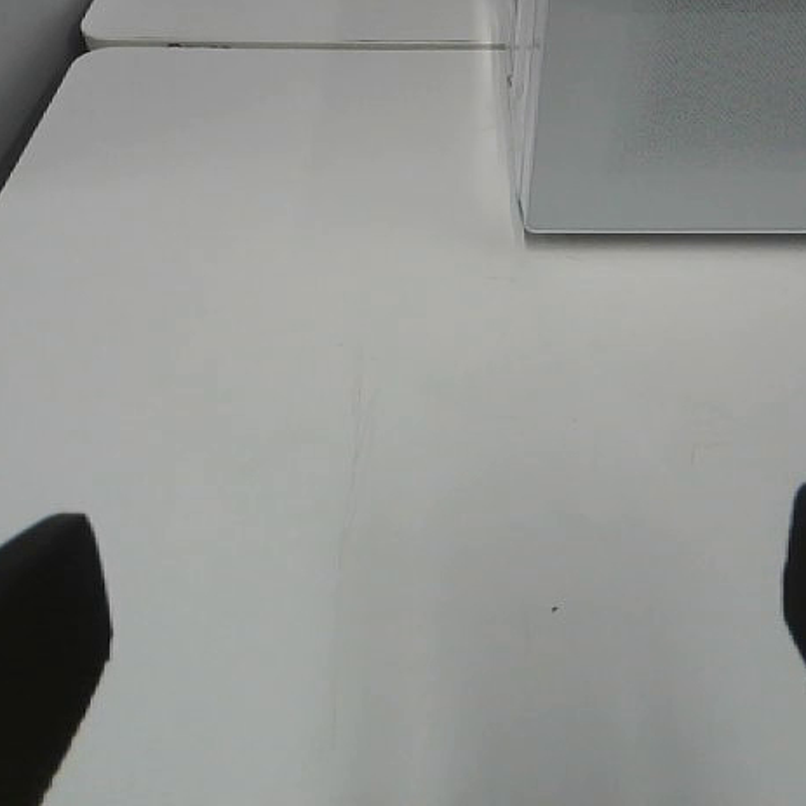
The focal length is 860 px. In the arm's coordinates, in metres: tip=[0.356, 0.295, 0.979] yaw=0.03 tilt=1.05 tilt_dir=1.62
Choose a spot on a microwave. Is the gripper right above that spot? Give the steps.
Microwave: pixel (685, 100)
Where the gripper would land: below the image
Error right in the image ≈ 0.120 m
Error up in the image ≈ 0.329 m
Image right, in the arm's axes = (cos(yaw), sin(yaw)) = (cos(0.03), sin(0.03)) = (1.000, 0.030)
Image up, in the arm's axes = (-sin(yaw), cos(yaw)) = (-0.030, 1.000)
Move = error right · image right + error up · image up = 0.120 · (1.000, 0.030) + 0.329 · (-0.030, 1.000) = (0.110, 0.333) m
Target = tip + move = (0.356, 0.295) + (0.110, 0.333) = (0.466, 0.628) m
Distance to move = √(0.110² + 0.333²) = 0.351 m
Lined up (within 0.02 m)? 0.351 ≥ 0.02, so no
